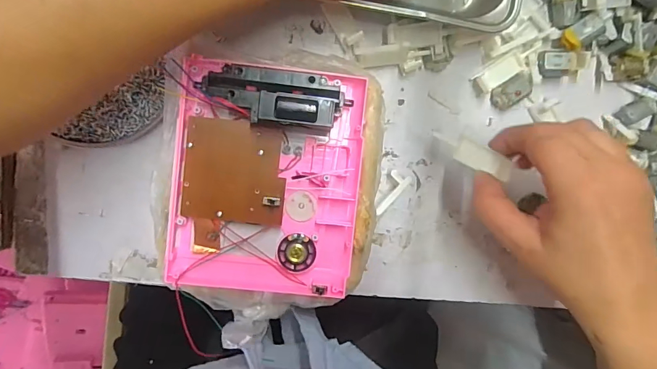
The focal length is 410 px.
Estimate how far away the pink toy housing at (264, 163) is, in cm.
29.4
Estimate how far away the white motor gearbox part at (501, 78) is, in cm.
33.2
